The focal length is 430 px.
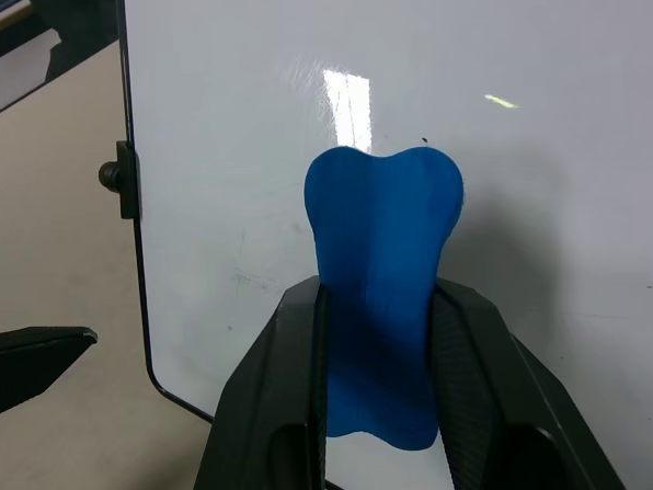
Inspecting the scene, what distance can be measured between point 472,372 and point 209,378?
147mm

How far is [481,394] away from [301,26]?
0.114 meters

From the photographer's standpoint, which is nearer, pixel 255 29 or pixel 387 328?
pixel 387 328

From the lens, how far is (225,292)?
0.171 metres

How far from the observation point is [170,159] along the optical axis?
0.562 feet

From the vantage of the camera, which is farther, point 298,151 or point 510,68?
point 298,151

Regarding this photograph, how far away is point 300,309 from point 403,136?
6.6 cm

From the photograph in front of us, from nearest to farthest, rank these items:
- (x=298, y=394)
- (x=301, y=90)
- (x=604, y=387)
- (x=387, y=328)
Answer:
(x=298, y=394), (x=387, y=328), (x=604, y=387), (x=301, y=90)

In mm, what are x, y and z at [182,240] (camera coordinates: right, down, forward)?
(-59, -2, 178)

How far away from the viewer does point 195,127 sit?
161mm

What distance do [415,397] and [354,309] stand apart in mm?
22

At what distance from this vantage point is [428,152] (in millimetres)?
85

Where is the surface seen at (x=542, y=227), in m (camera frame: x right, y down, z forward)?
(0.054, -0.004, 0.108)

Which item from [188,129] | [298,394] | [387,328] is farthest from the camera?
[188,129]

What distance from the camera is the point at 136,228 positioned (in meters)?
0.191

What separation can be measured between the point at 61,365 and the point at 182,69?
0.122 metres

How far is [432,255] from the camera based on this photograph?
0.085m

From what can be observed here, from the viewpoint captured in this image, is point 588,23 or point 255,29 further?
point 255,29

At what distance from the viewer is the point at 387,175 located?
8.7 centimetres

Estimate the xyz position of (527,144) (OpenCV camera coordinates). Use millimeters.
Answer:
(49, -25, 105)

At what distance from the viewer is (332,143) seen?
0.133 m

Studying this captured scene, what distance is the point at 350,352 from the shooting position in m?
0.091

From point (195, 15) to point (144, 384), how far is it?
165 millimetres
